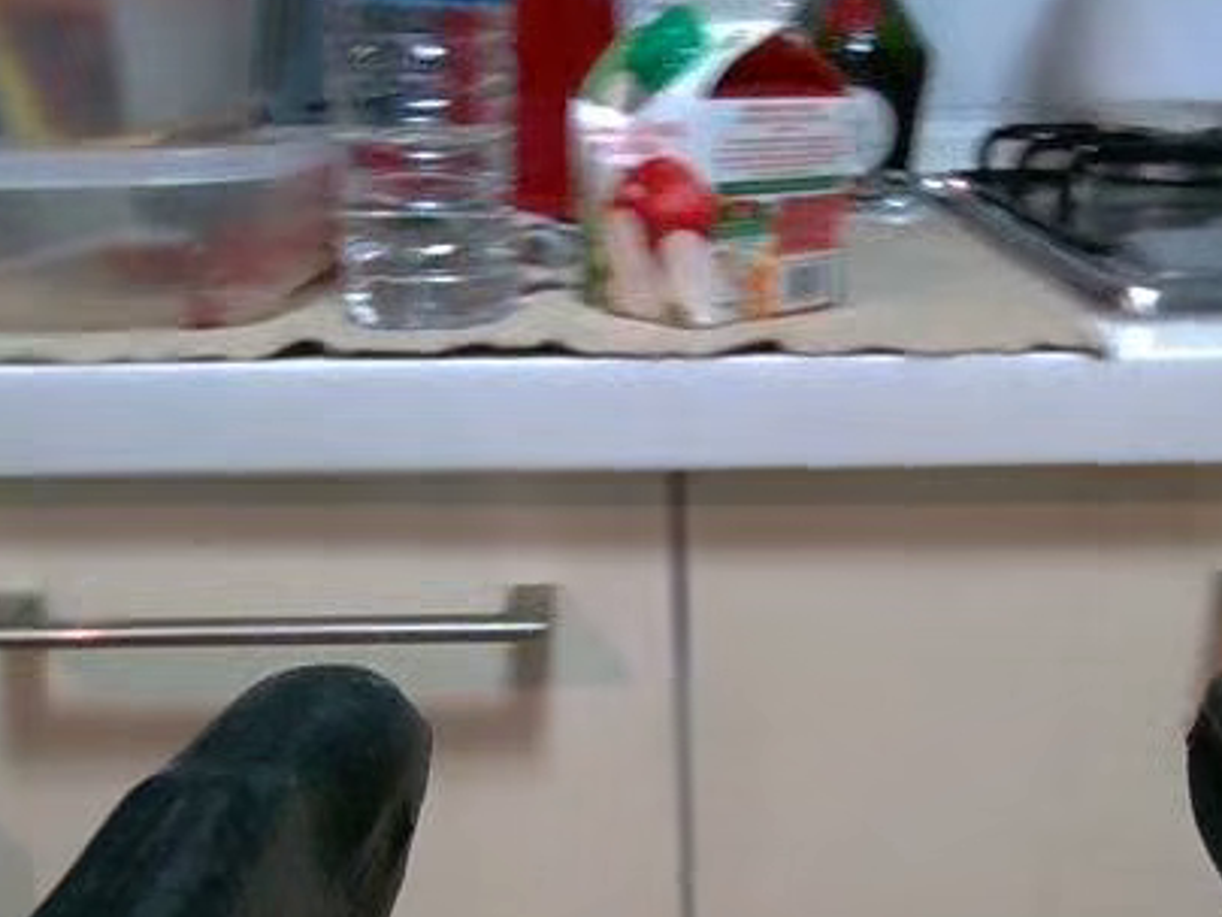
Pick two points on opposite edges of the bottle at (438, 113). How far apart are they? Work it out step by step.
True size: about 5.9 cm
Opposite edges: (334, 116), (513, 112)
Apparent size = sqrt((513 - 334)^2 + (116 - 112)^2) = 179 px
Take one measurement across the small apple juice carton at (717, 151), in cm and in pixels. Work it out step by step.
True size: about 10.1 cm
Opposite edges: (573, 151), (860, 151)
Apparent size = 860 - 573 = 287 px
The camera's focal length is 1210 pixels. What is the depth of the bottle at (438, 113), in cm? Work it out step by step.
Distance from the camera = focal length * true size / apparent size = 1210 * 5.9 / 179 = 39.9 cm
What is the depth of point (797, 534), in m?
0.422
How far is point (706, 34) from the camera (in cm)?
39.3
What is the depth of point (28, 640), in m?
0.415
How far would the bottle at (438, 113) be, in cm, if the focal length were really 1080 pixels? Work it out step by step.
Distance from the camera = focal length * true size / apparent size = 1080 * 5.9 / 179 = 35.6 cm
